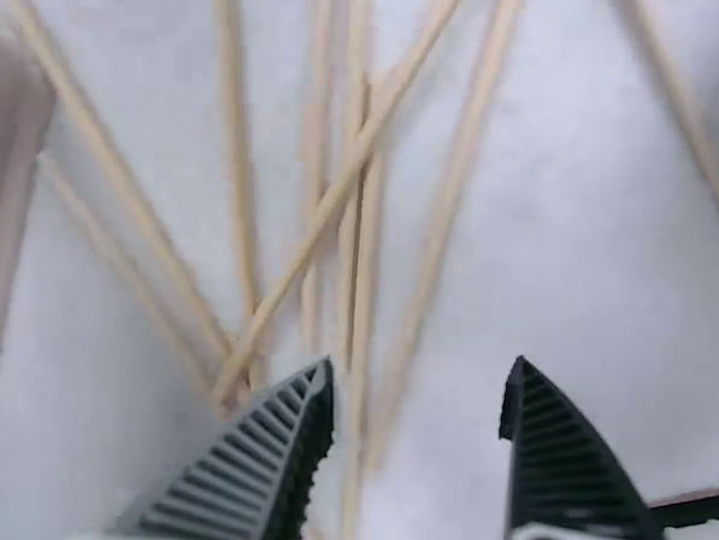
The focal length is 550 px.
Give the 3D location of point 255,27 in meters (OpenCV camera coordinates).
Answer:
(-0.029, -0.068, 0.154)

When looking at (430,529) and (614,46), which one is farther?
(430,529)

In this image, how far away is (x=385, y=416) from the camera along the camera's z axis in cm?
20.1

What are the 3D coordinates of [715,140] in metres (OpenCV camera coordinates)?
(0.103, -0.038, 0.160)

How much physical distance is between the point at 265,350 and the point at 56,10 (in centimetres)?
12.1

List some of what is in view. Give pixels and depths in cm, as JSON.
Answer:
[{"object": "crossed chopsticks", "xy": [343, 205], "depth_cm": 17.2}]

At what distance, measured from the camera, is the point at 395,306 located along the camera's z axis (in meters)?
0.185

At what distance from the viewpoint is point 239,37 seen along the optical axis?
0.155 meters

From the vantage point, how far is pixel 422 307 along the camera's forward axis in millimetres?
184

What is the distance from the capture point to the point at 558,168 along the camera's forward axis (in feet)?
0.542

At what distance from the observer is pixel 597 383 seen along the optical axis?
0.630 ft

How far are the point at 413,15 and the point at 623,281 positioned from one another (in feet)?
0.345

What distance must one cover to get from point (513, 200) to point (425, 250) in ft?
0.101

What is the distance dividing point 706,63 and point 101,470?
9.93 inches

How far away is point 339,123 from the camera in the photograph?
163 mm

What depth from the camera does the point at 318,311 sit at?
186 mm
